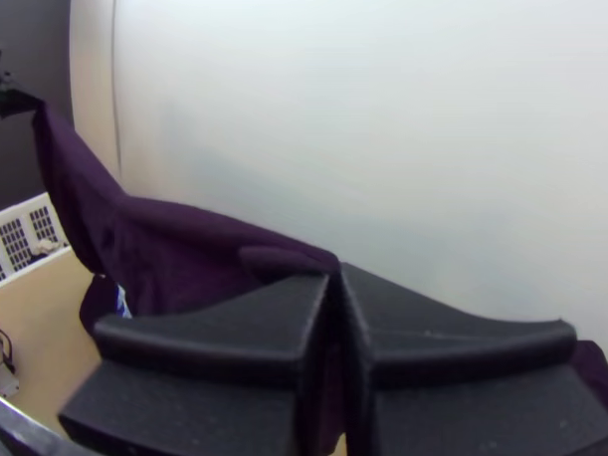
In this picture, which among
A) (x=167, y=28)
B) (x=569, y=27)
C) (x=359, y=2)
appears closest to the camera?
(x=569, y=27)

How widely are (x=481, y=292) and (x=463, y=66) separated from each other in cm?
42.5

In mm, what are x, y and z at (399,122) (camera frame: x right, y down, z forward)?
(164, -180, 553)

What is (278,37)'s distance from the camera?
24.01 inches

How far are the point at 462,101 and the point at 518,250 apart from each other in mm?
285

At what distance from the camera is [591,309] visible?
476 millimetres

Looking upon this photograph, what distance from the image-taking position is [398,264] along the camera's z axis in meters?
0.680

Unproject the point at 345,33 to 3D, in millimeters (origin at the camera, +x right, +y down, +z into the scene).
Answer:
(69, -343, 532)

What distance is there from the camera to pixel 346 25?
524mm

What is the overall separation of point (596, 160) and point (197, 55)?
885 mm

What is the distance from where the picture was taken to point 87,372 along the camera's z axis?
0.515 meters

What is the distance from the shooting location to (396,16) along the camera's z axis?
0.469 m

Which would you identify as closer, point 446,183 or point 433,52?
point 433,52

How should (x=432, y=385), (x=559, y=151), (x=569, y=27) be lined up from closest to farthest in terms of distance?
(x=432, y=385)
(x=569, y=27)
(x=559, y=151)

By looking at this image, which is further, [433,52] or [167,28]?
[167,28]

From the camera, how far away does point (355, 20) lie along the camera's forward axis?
512 mm

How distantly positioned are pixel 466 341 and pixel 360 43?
59.5 cm

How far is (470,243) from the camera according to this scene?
573 millimetres

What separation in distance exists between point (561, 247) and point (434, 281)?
264 millimetres

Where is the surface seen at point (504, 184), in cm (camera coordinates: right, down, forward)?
(32.9, -6.4, 49.3)

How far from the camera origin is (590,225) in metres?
0.428

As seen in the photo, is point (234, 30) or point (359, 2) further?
point (234, 30)

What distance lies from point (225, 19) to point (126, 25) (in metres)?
0.510
